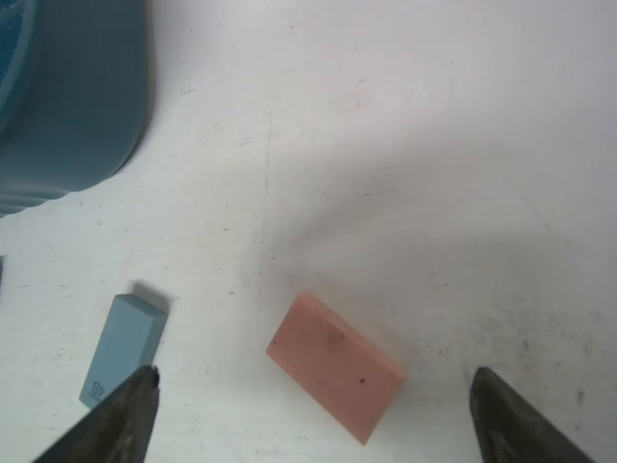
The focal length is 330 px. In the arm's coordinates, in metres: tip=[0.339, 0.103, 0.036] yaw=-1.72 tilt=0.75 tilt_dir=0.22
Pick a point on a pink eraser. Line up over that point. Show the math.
Pink eraser: at (335, 365)
Going straight down, the gripper lands at: (329, 368)
Error right in the picture: about 0.003 m
Error up in the picture: about 0.001 m
Picture right, in the arm's axes = (cos(yaw), sin(yaw)) = (cos(-1.72), sin(-1.72)) = (-0.149, -0.989)
Picture up, in the arm's axes = (-sin(yaw), cos(yaw)) = (0.989, -0.149)
Move = error right * picture right + error up * picture up = 0.003 * (-0.149, -0.989) + 0.001 * (0.989, -0.149) = (0.001, -0.003) m
New position = tip + move = (0.339, 0.103) + (0.001, -0.003) = (0.340, 0.100) m
Distance to move = sqrt(0.001^2 + (-0.003)^2) = 0.003 m
Lined up before moving (within 0.02 m)? 0.003 < 0.02, so yes
